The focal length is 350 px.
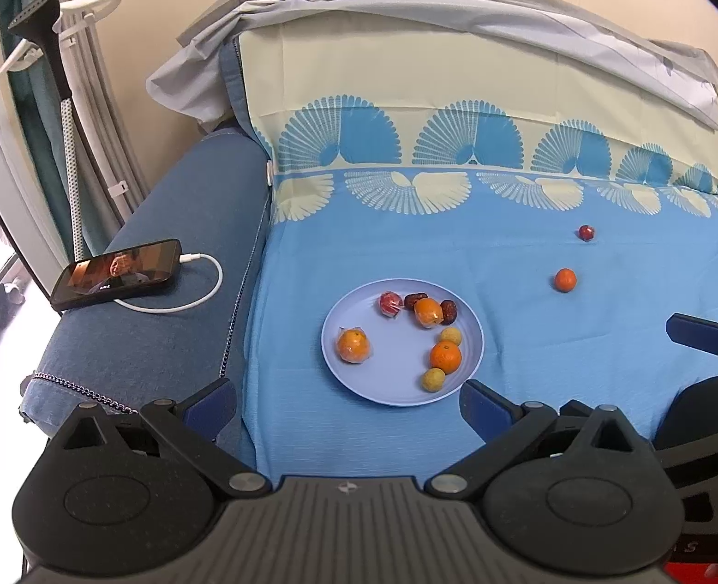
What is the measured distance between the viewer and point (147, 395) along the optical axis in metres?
0.24

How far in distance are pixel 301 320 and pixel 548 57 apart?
0.81 meters

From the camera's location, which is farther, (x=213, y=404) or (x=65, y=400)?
(x=65, y=400)

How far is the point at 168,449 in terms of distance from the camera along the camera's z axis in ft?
0.23

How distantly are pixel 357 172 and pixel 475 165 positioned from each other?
0.28m

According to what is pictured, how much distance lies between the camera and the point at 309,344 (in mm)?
441

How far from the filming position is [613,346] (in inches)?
15.46

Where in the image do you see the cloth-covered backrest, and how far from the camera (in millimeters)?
(453, 92), 644 millimeters

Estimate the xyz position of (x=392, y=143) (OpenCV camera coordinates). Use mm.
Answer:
(75, -327, 706)

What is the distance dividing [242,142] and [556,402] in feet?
2.38

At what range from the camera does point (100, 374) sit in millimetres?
230

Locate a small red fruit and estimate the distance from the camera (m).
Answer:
[587, 231], 0.553 m

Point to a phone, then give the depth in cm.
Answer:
[117, 273], 30.2 cm

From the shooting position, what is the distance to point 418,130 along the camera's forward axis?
0.69 m

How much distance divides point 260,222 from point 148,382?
0.41 m

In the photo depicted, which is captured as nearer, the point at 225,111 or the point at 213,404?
the point at 213,404

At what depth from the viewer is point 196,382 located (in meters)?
0.31

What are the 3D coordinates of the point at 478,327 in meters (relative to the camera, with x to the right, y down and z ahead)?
(0.152, 0.045, 0.415)

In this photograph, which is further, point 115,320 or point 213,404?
point 115,320

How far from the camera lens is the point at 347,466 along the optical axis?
0.32 meters

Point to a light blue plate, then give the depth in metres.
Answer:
[361,388], 0.387 metres
